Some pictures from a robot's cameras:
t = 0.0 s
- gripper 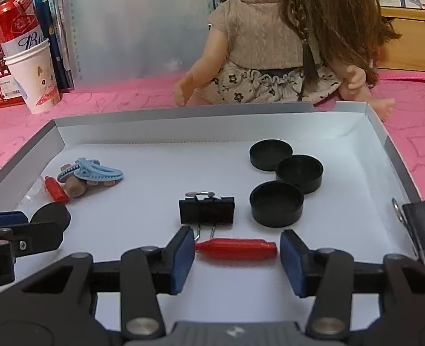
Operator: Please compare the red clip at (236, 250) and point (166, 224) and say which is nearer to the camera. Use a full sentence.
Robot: For the red clip at (236, 250) versus point (166, 224), closer to the camera is the red clip at (236, 250).
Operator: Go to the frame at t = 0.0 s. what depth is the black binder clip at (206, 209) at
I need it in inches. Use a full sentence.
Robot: The distance between the camera and the black binder clip at (206, 209) comes out to 7.6 in.
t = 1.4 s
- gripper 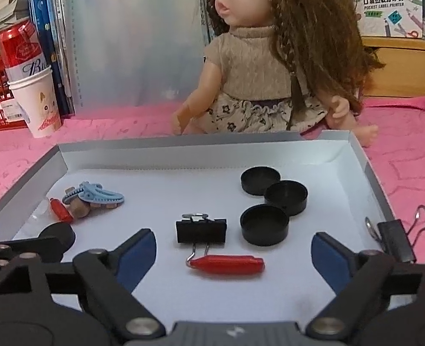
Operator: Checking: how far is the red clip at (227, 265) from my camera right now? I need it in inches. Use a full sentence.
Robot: The camera sees the red clip at (227, 265) at a depth of 7.4 in.
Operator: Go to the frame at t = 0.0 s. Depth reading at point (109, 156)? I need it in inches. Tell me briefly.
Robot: Point (109, 156) has a depth from the camera of 11.0 in.
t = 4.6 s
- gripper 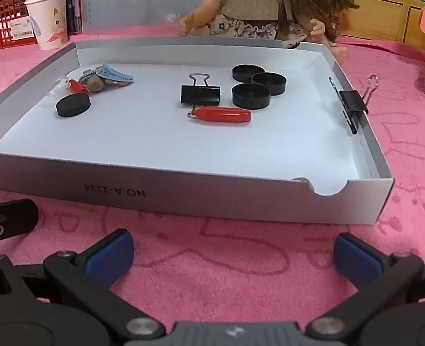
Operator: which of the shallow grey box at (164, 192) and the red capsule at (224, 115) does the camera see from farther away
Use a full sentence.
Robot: Between the shallow grey box at (164, 192) and the red capsule at (224, 115), the one lying at greater depth is the red capsule.
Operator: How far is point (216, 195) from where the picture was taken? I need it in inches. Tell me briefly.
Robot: From the lens, point (216, 195) is about 6.3 in away.
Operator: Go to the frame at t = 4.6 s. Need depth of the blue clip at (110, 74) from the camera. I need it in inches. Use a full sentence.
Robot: The z-distance from the camera to the blue clip at (110, 74) is 11.7 in.
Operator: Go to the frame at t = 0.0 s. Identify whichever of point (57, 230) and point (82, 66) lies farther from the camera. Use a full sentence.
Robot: Given point (57, 230) and point (82, 66), the farther one from the lens is point (82, 66).
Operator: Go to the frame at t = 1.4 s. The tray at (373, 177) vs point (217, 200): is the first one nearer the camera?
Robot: Yes.
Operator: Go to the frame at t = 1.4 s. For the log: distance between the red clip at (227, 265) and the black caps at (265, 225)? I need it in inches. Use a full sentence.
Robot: The vector from the red clip at (227, 265) to the black caps at (265, 225) has a length of 1.7 in.
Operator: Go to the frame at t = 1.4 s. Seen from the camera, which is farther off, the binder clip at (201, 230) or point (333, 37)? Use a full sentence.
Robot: Seen from the camera, of the binder clip at (201, 230) and point (333, 37) the further one is point (333, 37).
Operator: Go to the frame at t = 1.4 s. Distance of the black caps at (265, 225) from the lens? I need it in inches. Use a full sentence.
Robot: From the look of it, the black caps at (265, 225) are 8.5 in from the camera.
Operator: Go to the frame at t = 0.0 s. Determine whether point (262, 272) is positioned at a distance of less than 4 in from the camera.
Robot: No.
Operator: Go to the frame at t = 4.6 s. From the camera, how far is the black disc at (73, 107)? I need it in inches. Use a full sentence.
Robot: The distance from the camera to the black disc at (73, 107) is 10.4 in.
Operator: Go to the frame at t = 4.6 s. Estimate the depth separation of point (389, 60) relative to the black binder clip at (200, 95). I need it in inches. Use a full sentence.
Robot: The front-to-back separation from the black binder clip at (200, 95) back to point (389, 60) is 4.7 in.
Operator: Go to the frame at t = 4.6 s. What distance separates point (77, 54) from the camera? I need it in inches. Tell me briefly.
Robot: The distance between the lens and point (77, 54) is 14.0 in.
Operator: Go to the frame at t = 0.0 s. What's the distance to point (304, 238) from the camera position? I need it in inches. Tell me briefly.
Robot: Point (304, 238) is at a depth of 7.0 in.
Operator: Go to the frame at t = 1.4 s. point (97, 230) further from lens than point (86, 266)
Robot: Yes.
